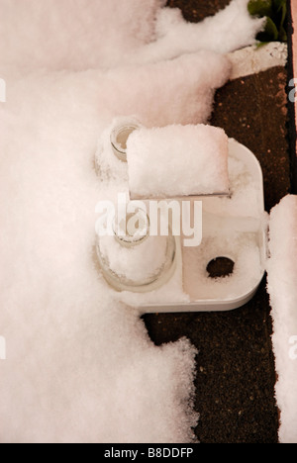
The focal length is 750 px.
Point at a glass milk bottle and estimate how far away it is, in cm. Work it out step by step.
Location: (136, 255)
Edges: (98, 236), (168, 279)
Apparent span = sqrt((168 - 98)^2 + (279 - 236)^2) = 82 px
Real span ≈ 7.8 cm
Depth = focal length * real span / apparent span = 750 * 7.8 / 82 = 71.3 cm
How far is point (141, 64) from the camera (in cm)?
84.6
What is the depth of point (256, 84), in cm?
85.4
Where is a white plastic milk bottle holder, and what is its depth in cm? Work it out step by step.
Location: (189, 263)
Edges: (128, 303), (262, 192)
Apparent span = sqrt((262 - 128)^2 + (303 - 192)^2) = 174 px
Real span ≈ 17.9 cm
Depth = focal length * real span / apparent span = 750 * 17.9 / 174 = 77.2 cm
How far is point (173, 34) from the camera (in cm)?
86.8
